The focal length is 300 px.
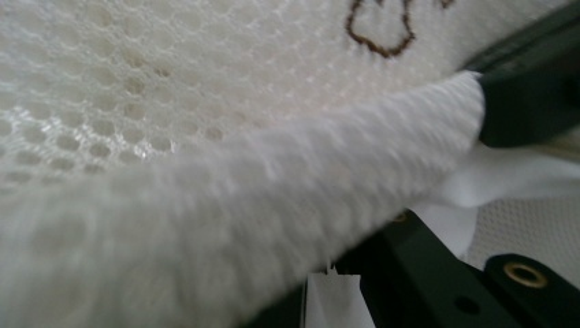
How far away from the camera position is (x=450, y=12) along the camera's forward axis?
114 millimetres

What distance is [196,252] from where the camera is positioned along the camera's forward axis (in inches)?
2.71

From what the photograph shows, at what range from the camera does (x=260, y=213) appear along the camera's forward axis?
7.3 centimetres

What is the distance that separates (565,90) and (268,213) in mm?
95

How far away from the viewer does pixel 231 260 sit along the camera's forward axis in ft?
0.228

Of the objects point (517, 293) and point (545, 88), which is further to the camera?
point (545, 88)

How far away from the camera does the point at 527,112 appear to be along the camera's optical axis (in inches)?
3.46

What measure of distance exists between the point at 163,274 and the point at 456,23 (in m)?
0.134

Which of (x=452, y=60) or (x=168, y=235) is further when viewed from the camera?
(x=452, y=60)

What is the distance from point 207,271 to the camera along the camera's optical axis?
0.068 metres

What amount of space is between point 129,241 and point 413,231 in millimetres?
67

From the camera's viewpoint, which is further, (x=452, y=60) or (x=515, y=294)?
(x=452, y=60)

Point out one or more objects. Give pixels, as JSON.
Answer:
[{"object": "mesh", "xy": [205, 103]}]

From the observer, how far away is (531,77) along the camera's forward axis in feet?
0.282

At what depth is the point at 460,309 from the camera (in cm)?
5.1

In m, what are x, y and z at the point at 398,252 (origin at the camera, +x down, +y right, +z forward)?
(0.019, 0.023, 0.063)

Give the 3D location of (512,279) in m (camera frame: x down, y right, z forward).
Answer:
(0.023, 0.044, 0.059)
